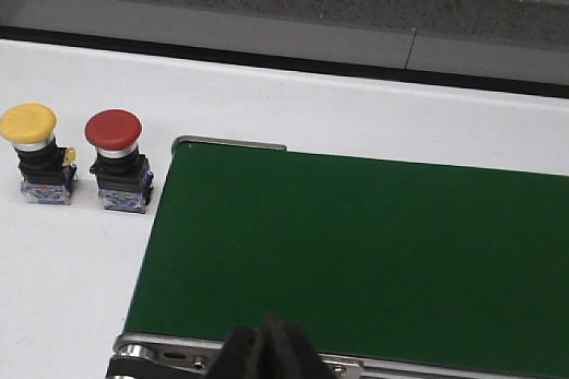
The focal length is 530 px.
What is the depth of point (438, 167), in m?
0.370
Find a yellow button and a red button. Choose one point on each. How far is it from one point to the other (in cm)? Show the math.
Yellow button: pixel (26, 122), depth ≈ 37.2 cm
Red button: pixel (114, 130), depth ≈ 37.0 cm
Difference across the image ≈ 6.1 cm
Depth difference = 37.2 - 37.0 = 0.2 cm
Distance = sqrt(difference across the image^2 + depth difference^2) = sqrt(6.1^2 + 0.2^2) = 6.1 cm
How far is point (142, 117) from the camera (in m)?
0.492
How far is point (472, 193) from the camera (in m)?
0.356
